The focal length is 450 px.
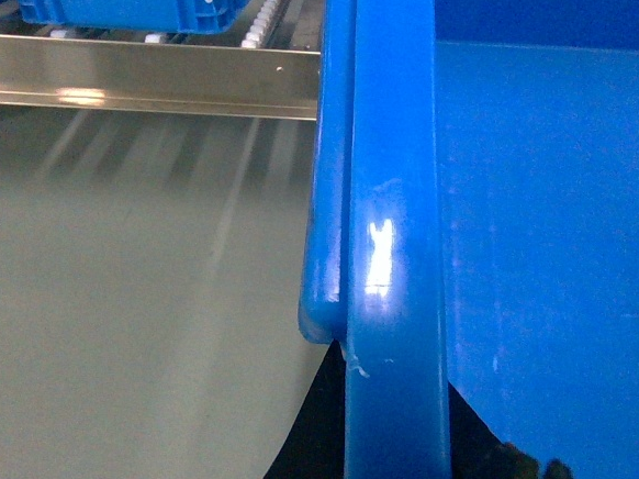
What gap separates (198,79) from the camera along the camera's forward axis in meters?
0.651

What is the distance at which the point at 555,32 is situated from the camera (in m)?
0.268

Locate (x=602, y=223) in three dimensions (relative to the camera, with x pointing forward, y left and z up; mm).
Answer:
(242, -156, 9)

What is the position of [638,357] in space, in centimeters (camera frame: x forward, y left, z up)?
(21.3, -15.7, -5.8)

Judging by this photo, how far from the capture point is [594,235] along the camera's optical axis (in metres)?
0.240

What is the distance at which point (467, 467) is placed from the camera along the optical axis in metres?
0.059

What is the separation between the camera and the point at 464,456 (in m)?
0.059

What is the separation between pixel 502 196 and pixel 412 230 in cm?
19.6

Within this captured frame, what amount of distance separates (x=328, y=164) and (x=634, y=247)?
0.754ft

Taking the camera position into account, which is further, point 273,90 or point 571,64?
point 273,90

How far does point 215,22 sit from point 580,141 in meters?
0.595

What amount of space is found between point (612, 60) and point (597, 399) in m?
0.205

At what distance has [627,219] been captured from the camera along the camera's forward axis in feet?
0.789

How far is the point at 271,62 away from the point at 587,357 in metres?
0.540

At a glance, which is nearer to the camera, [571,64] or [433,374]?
[433,374]

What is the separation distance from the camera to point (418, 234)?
0.071 metres

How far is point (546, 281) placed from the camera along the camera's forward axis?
23.1 centimetres

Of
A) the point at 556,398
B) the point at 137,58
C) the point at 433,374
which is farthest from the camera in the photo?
the point at 137,58

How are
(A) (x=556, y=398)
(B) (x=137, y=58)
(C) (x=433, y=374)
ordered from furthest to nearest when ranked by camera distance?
(B) (x=137, y=58) > (A) (x=556, y=398) > (C) (x=433, y=374)

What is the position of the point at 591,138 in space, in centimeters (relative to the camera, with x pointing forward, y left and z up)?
(25.8, -15.9, 5.9)

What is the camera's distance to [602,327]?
219mm

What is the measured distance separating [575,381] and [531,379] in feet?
0.072

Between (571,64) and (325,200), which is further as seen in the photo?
(571,64)
